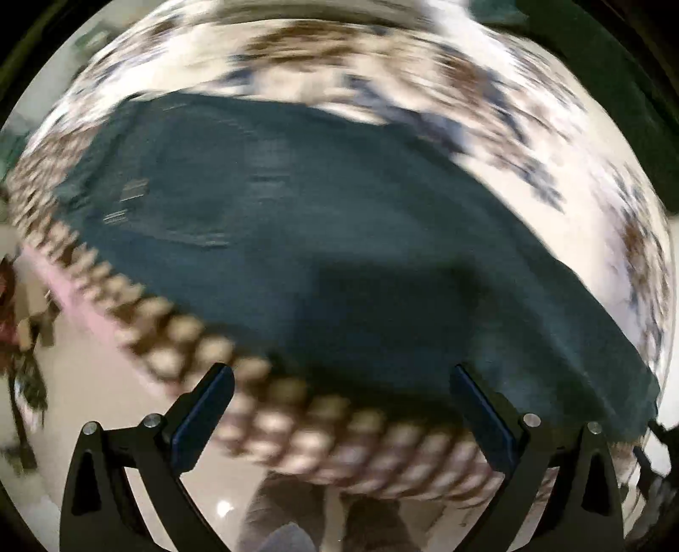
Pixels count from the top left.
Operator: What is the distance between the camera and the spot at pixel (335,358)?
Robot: 0.161 m.
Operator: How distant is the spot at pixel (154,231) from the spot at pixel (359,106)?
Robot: 0.203 m.
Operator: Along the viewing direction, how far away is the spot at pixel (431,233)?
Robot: 0.181 m.
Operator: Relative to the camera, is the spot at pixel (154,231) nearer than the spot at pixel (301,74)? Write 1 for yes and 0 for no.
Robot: 1
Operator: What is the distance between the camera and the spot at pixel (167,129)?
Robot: 0.163 m.
